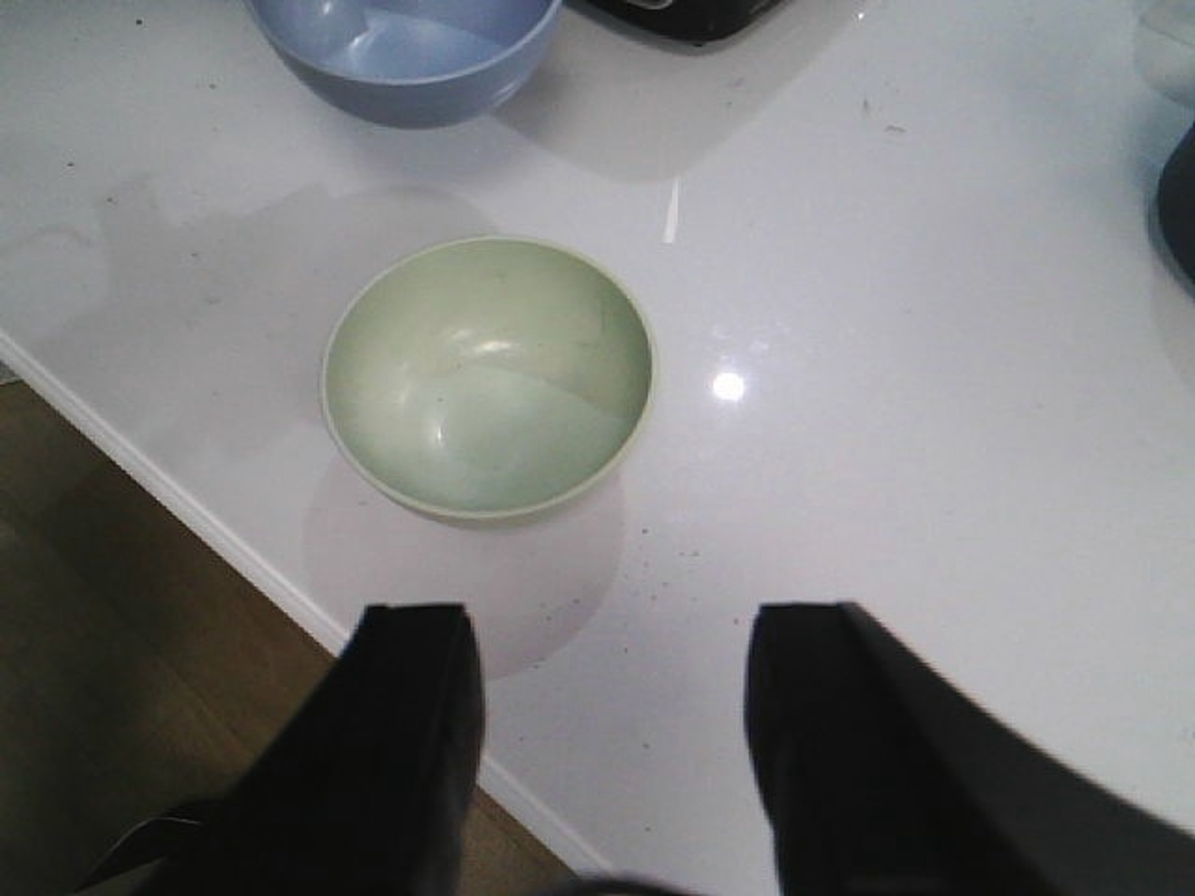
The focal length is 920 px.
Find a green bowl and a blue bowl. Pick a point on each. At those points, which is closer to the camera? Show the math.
Green bowl: pixel (488, 368), depth: about 41.1 cm
Blue bowl: pixel (413, 55), depth: about 48.1 cm
Compare the depths: 41.1 < 48.1
Closer to the camera: green bowl
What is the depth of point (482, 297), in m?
0.405
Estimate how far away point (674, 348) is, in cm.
44.1
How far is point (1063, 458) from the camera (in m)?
0.417
